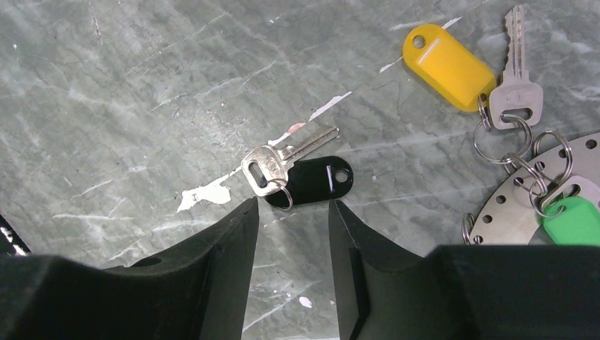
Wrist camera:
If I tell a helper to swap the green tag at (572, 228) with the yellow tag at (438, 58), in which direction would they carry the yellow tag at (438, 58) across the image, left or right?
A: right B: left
A
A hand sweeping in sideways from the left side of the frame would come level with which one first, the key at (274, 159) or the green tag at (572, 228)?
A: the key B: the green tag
A
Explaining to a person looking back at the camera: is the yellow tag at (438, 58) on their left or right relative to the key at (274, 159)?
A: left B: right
A
